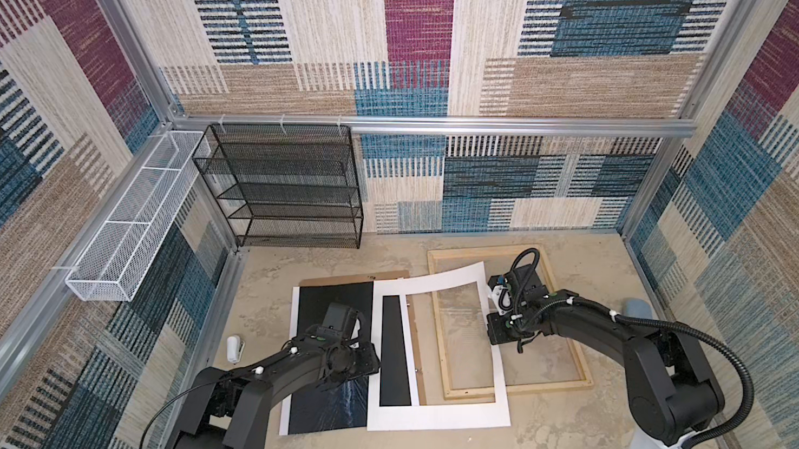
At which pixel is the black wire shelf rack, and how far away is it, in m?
(277, 185), 1.129 m
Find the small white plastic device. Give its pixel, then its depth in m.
(235, 347), 0.964 m
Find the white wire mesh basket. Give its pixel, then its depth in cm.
(112, 266), 71.4 cm
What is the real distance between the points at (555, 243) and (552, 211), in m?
0.096
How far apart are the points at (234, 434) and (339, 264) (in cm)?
74.0
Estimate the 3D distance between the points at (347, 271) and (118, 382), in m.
0.567
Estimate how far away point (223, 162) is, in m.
1.011
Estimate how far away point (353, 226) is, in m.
1.029
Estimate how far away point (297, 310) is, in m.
1.059
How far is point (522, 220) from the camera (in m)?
1.253
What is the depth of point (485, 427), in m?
0.880
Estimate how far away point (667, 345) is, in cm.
54.8
